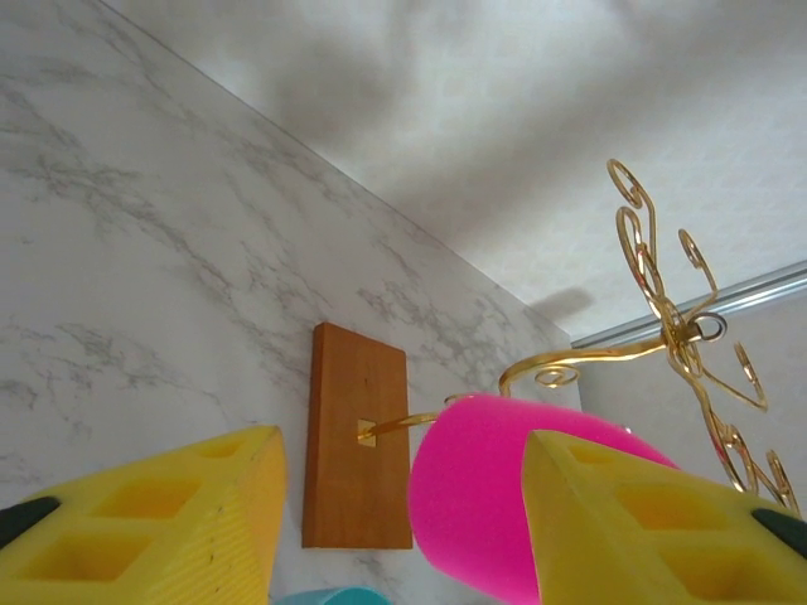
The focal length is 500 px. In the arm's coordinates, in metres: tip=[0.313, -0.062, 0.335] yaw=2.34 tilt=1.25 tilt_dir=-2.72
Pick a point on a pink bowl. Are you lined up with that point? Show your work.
Pink bowl: at (467, 504)
Spot straight below the gripper: (6, 563)
Error right in the image ≈ 0.085 m
Error up in the image ≈ 0.010 m
Image right, in the arm's axes = (cos(yaw), sin(yaw)) = (cos(2.34), sin(2.34)) = (-0.696, 0.718)
Image up, in the arm's axes = (-sin(yaw), cos(yaw)) = (-0.718, -0.696)
Move = error right * image right + error up * image up = 0.085 * (-0.696, 0.718) + 0.010 * (-0.718, -0.696) = (-0.066, 0.054) m
Goal = tip + move = (0.313, -0.062) + (-0.066, 0.054) = (0.247, -0.008) m
Distance to move = sqrt((-0.066)^2 + 0.054^2) = 0.085 m
Lined up (within 0.02 m)? 0.085 >= 0.02, so no
